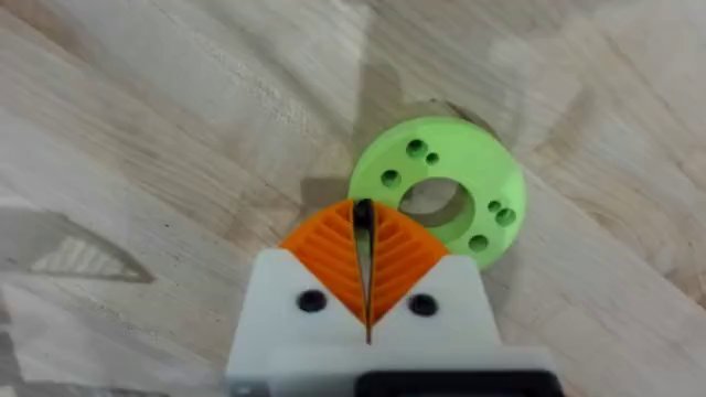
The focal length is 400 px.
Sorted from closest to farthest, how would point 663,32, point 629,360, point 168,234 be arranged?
point 663,32 < point 168,234 < point 629,360

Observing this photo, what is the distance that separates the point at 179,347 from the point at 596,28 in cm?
29.9

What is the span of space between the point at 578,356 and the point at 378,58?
0.750 feet

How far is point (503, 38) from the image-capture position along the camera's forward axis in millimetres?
182

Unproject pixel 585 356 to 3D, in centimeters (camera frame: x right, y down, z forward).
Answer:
(14.8, 10.7, 26.2)

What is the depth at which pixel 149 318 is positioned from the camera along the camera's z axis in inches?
10.13

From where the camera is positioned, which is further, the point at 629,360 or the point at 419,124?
the point at 629,360

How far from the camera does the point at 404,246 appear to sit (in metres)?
0.167

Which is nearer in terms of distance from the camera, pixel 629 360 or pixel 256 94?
pixel 256 94

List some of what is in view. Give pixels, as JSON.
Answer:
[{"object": "lime-green ring disc", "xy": [442, 189]}]

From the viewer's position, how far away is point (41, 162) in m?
0.213

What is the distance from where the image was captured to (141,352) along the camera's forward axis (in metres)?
0.270

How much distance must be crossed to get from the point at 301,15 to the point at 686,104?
18.6 cm

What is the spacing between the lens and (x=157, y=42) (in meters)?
0.186

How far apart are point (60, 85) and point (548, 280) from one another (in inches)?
11.05

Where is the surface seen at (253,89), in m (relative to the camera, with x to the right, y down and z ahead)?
(-0.050, -0.050, 0.194)

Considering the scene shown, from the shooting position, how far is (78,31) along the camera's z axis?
0.607 feet

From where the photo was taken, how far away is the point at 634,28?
179 mm
